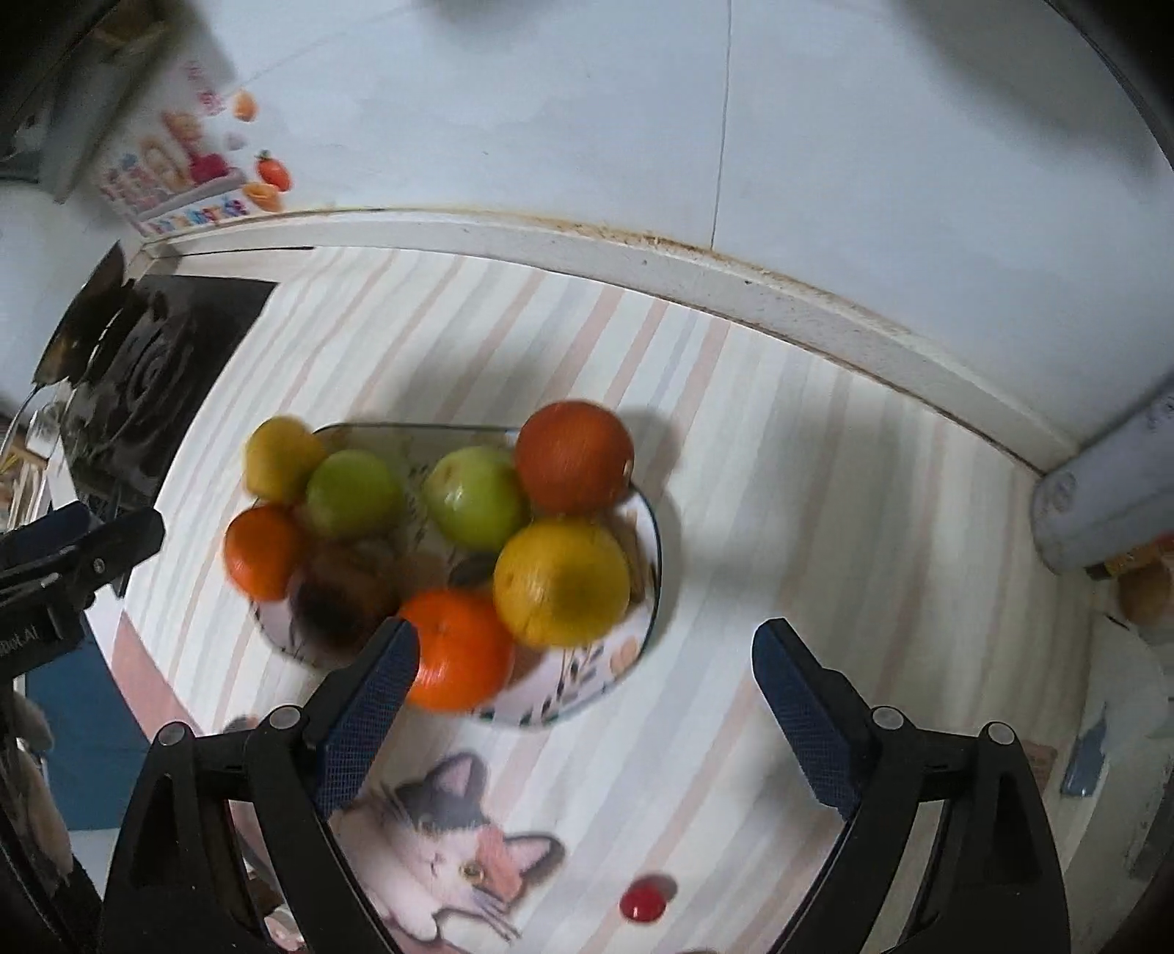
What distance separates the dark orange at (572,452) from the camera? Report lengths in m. Somewhere near 0.192 m.
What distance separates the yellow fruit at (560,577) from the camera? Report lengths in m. Somewhere near 0.185 m.
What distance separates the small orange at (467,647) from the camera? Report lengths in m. Somewhere near 0.189 m.
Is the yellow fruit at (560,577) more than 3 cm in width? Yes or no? yes
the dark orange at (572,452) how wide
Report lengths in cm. Maybe 5.3 cm.
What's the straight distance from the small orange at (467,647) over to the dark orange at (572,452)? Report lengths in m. They're about 0.097 m apart.
